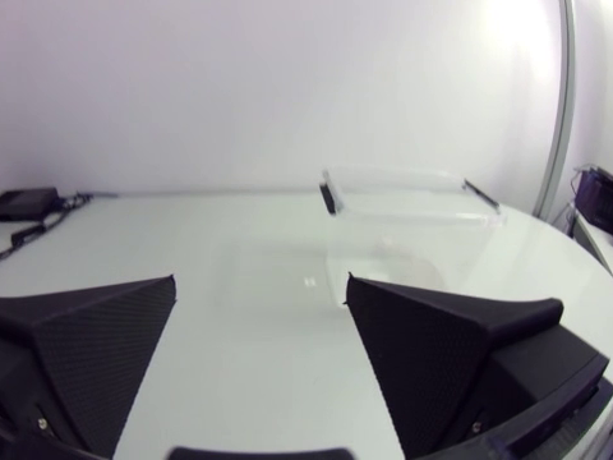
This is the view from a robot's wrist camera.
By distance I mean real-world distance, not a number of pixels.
(1) I'm wondering how far the spot at column 446, row 124 is from the spot at column 116, row 297.
Solution: ~992 millimeters.
(2) Compute the norm of the vector from the spot at column 69, row 106 to the spot at column 206, row 194.
Solution: ~478 millimeters.
(3) Which object has the greater depth, the spot at column 116, row 297 or the spot at column 206, row 194?
Solution: The spot at column 206, row 194.
(4) Is the camera closer to the spot at column 350, row 86 than to the spot at column 211, row 260? Yes or no?
Solution: No.
